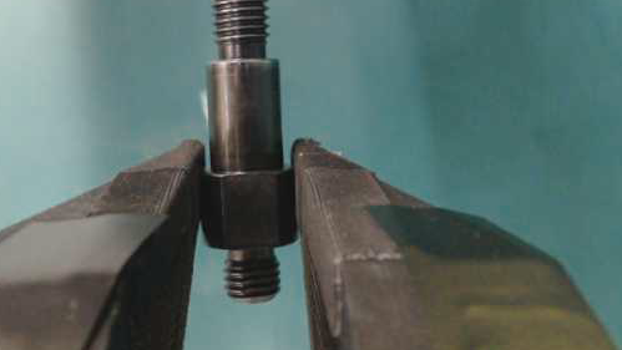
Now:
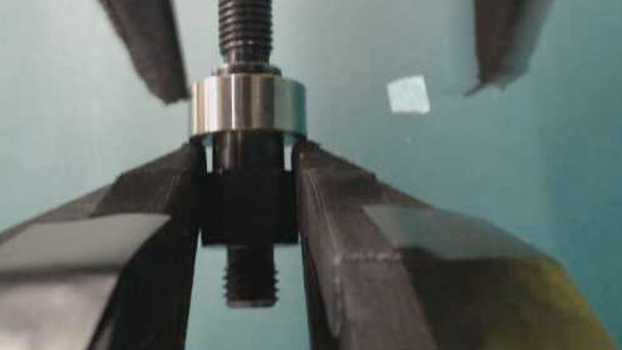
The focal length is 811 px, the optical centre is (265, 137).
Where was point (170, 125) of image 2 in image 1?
out of view
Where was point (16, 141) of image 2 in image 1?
out of view
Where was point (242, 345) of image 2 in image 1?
[36, 125]
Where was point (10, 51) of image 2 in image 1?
out of view
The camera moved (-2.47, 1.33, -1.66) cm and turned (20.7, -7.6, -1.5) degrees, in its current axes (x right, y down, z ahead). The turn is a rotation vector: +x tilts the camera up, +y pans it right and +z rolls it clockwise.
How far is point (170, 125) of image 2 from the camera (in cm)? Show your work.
Same point in image 1: out of view, so can't triangulate
Depth: about 23.4 cm
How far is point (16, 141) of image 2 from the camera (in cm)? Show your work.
Same point in image 1: out of view, so can't triangulate
Depth: about 23.8 cm
